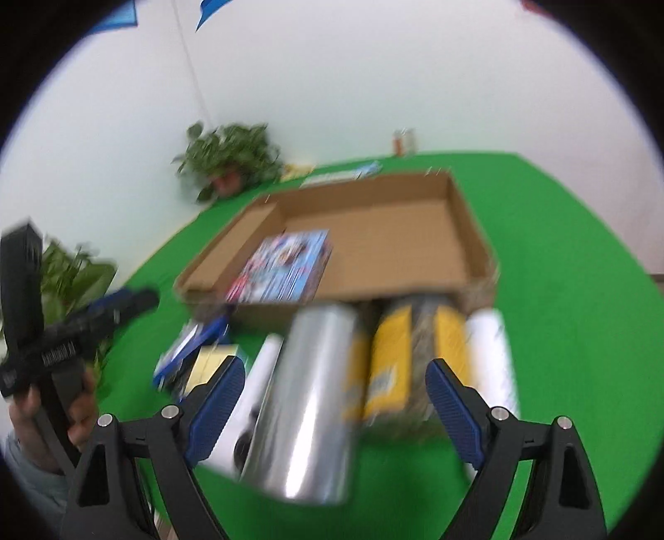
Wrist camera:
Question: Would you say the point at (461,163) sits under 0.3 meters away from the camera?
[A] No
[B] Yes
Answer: A

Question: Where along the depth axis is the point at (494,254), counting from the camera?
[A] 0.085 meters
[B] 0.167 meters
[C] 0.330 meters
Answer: C

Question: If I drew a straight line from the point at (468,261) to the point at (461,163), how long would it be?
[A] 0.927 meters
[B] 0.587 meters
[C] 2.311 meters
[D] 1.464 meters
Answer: B

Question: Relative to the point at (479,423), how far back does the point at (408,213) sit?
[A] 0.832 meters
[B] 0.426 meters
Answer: B

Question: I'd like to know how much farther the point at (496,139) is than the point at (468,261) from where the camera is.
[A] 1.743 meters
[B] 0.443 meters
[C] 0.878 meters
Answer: B

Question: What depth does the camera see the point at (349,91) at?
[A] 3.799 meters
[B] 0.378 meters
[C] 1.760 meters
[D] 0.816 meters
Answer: D

